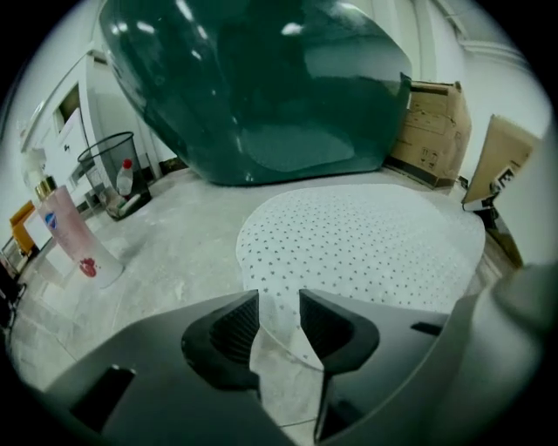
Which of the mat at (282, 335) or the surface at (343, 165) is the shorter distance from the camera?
The mat at (282, 335)
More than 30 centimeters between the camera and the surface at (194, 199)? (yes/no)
Yes
